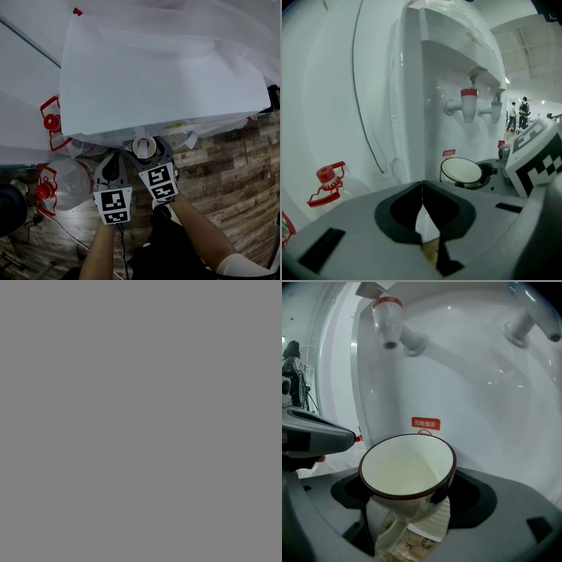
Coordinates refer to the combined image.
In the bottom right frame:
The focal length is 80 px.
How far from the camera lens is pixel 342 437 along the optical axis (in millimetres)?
64

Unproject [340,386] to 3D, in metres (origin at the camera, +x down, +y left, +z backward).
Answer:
(-0.217, 0.474, -0.330)

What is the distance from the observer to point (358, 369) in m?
0.077

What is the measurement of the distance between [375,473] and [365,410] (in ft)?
0.258

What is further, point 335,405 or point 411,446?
point 335,405

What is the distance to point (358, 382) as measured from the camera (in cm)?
8.2

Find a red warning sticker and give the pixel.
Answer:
[425, 423]

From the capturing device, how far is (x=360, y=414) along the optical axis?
0.309 ft

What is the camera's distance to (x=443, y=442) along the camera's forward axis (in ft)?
0.312

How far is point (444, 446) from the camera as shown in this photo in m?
0.090

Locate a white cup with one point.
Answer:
[408,470]

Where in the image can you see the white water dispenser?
[482, 407]

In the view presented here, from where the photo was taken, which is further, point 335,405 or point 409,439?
point 335,405

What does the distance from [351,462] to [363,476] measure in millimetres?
307

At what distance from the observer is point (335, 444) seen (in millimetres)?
57

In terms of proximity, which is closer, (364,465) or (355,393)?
(364,465)

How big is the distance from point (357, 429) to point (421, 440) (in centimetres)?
46.5

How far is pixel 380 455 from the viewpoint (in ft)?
0.274

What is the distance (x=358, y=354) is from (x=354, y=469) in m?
0.143

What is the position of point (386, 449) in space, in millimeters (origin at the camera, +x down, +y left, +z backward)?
(34, 43, -91)

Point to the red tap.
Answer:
(386,317)
